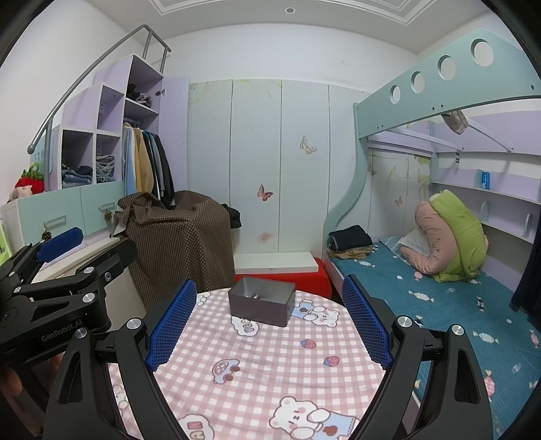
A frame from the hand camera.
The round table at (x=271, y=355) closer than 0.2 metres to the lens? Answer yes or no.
no
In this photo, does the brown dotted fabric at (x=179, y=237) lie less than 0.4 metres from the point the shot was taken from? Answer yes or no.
no
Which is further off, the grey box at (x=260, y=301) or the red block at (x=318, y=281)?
the red block
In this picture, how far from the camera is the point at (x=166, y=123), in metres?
1.43 metres
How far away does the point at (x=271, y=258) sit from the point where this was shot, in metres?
1.67 metres
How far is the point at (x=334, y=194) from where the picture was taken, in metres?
1.67 metres
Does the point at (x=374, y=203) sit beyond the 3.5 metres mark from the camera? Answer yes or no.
no
